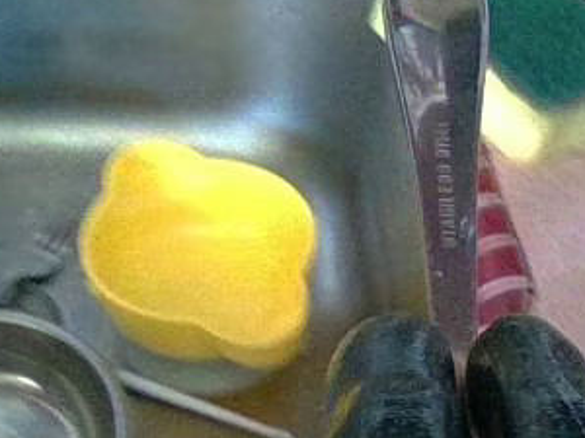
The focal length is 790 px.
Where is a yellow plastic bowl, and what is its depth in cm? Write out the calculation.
Pixel: (194, 240)
Endpoints: (82, 222), (306, 290)
Size in pixels = √((306 - 82)² + (290 - 222)²) = 234 px
Real size ≈ 10.8 cm
Depth = focal length × real size / size in pixels = 790 × 10.8 / 234 = 36.5 cm
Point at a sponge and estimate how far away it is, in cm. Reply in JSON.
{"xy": [572, 84], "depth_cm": 28.1}
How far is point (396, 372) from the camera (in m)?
0.082
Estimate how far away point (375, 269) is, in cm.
37.9
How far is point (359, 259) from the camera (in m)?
0.402
